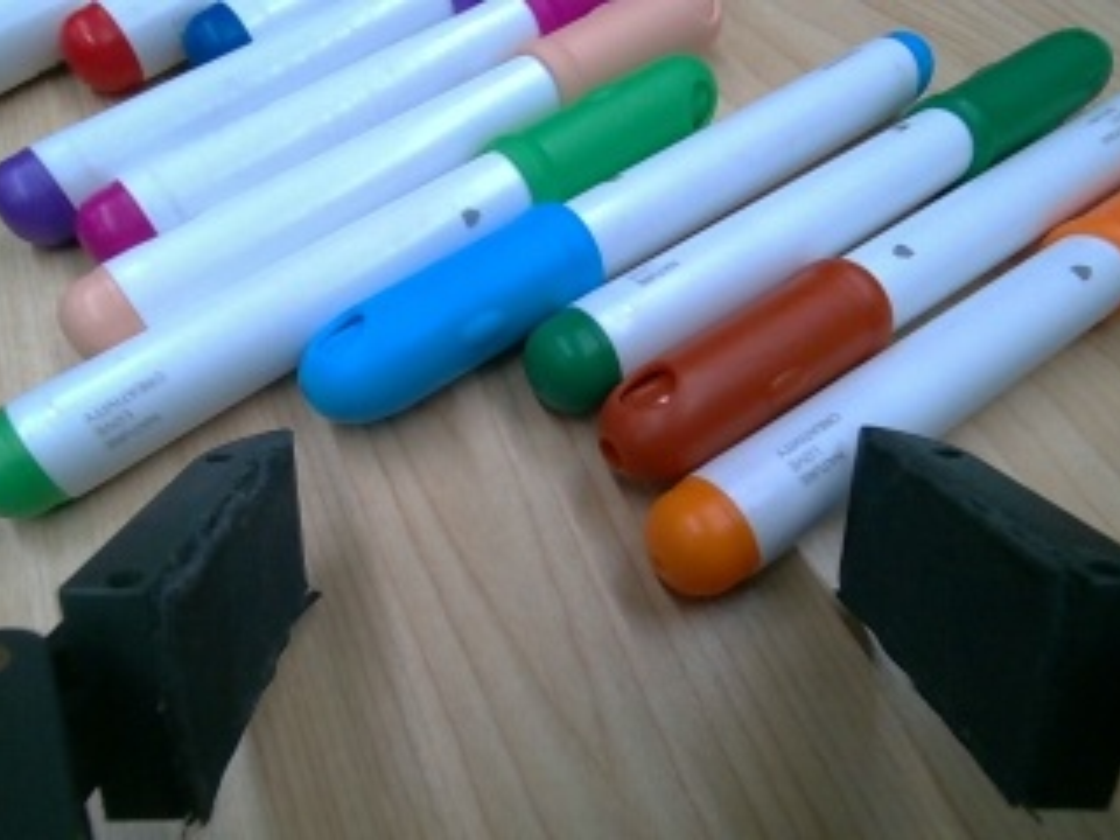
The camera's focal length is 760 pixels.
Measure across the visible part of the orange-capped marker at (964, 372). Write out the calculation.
True size ~ 1.3 cm
Edges: (929, 323), (986, 403)
Size in the image = sqrt((986 - 929)**2 + (403 - 323)**2) = 98 px
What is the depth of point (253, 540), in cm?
7.6
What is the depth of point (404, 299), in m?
0.098
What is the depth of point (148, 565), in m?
0.062
